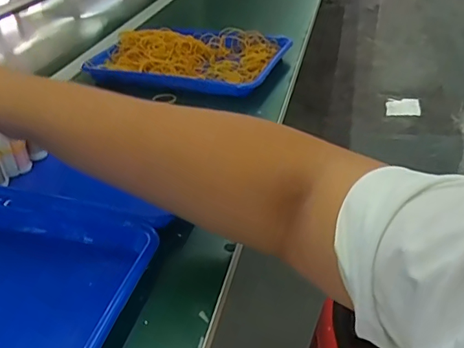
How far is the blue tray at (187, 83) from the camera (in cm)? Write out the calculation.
Edge pixels: (93, 56), (273, 69)
True size ≈ 32.5 cm
Size in the image = √((273 − 93)² + (69 − 56)²) = 180 px
Focal length ≈ 470 px
Depth = focal length × true size ÷ size in the image = 470 × 32.5 ÷ 180 = 84.9 cm
